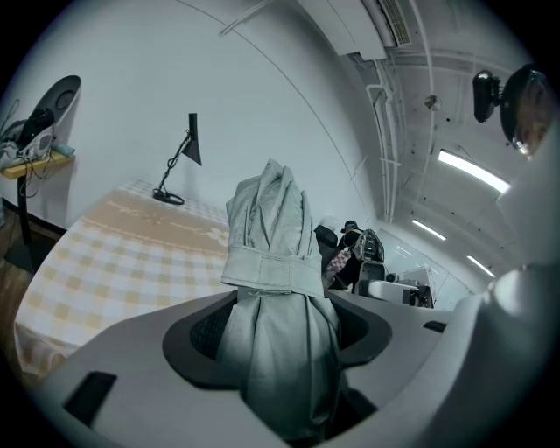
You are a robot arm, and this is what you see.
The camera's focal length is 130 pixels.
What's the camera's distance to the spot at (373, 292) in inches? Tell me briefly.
5.1 inches, roughly.
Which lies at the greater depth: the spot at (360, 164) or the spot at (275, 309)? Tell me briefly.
The spot at (360, 164), it's more distant.
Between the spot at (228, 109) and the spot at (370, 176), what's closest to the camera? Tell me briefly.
The spot at (228, 109), by the look of it.
